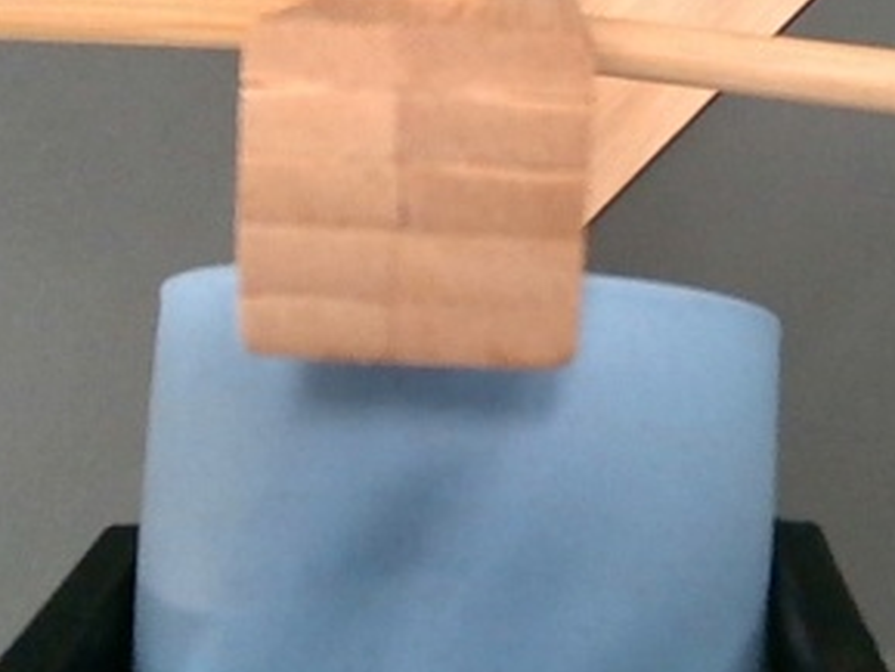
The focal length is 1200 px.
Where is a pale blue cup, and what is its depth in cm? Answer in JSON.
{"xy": [450, 605], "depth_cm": 11.2}
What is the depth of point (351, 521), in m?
0.112
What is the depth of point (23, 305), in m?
0.447
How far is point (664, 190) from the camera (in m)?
0.437
